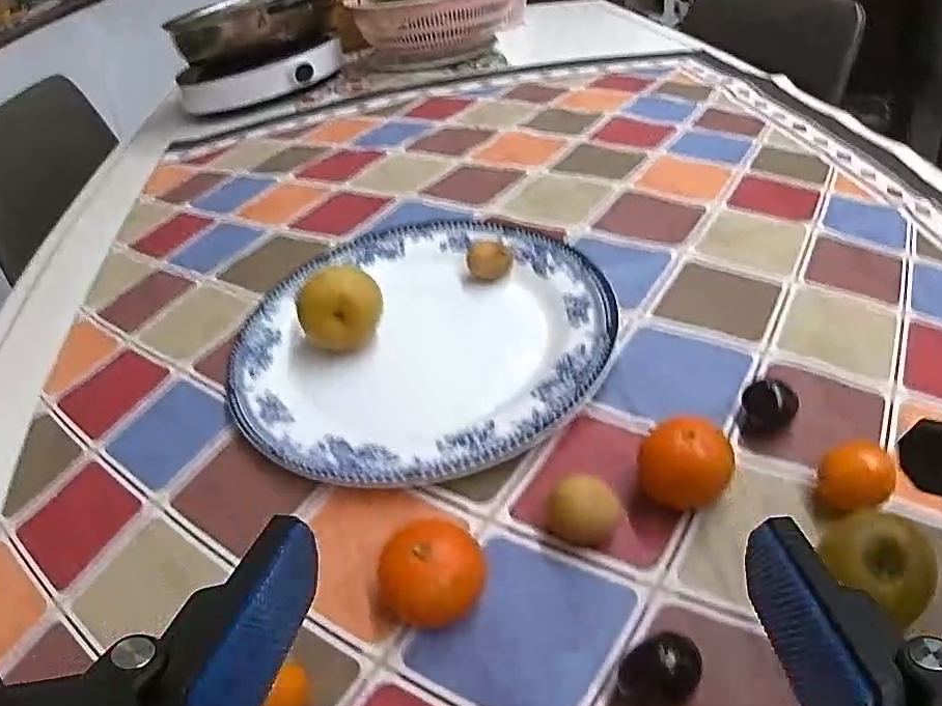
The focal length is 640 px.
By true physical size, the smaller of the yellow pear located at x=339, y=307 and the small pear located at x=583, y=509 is the small pear.
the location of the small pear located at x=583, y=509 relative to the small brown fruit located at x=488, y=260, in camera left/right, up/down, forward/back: 5 cm to the right, 12 cm down and 14 cm back
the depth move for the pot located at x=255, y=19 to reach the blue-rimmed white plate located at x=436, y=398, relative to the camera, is closer
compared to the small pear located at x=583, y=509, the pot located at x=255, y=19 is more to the left in this shot.
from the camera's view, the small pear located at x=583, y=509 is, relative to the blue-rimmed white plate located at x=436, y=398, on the right.
